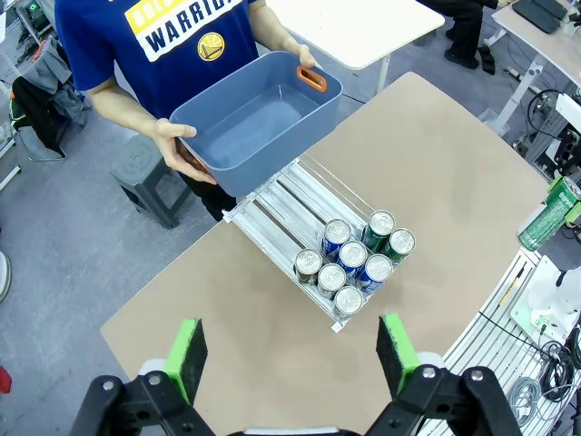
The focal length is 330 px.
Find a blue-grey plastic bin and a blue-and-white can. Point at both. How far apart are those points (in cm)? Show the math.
Blue-grey plastic bin: at (255, 120), depth ≈ 63.5 cm
Blue-and-white can: at (378, 270), depth ≈ 57.8 cm
Gap in the image plane ≈ 37.2 cm
Depth gap = 63.5 - 57.8 = 5.7 cm
Total distance = √(gap in the image plane² + depth gap²) = √(37.2² + 5.7²) = 37.6 cm
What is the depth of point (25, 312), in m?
1.559
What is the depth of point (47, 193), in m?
1.901
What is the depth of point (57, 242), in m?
1.745
